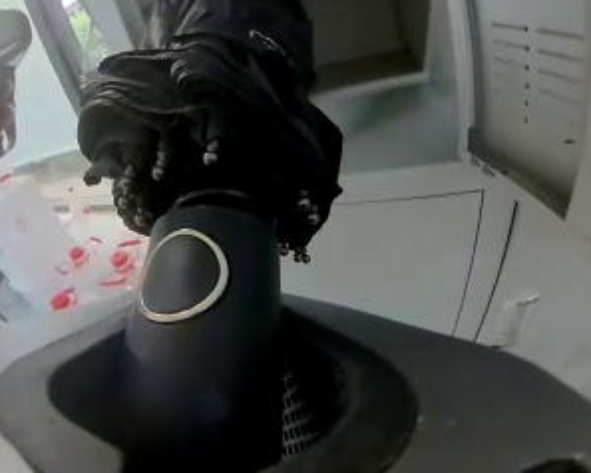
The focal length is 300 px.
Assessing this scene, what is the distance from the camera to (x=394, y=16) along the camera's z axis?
1.500ft

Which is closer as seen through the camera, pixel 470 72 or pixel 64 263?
pixel 470 72

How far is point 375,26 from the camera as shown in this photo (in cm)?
47.7

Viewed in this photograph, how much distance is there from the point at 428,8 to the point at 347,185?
0.734ft

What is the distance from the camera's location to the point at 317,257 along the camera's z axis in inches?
13.52

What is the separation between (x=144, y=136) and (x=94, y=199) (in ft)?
5.401

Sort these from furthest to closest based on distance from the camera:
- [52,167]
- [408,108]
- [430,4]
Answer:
[52,167]
[408,108]
[430,4]

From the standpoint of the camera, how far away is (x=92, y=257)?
102.6cm

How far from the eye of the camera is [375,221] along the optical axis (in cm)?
29.3

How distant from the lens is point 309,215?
0.111m

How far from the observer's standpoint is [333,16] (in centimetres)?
47.1

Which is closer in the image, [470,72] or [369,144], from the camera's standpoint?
[470,72]

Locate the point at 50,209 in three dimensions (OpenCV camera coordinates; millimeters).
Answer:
(-998, -48, 1001)

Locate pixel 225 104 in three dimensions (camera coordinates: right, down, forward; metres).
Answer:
(-0.021, -0.042, 0.087)

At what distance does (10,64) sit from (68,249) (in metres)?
1.218

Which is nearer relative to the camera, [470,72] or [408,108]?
[470,72]

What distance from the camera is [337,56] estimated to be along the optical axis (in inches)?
20.80

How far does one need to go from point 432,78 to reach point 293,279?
30.8 centimetres

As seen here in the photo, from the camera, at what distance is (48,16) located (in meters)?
0.714

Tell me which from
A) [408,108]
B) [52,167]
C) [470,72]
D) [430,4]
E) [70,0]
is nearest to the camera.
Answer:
[470,72]

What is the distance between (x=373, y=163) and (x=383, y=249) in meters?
0.093

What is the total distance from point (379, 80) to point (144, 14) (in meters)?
0.343

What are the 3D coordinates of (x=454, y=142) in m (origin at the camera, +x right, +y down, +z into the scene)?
(0.146, -0.076, 0.259)
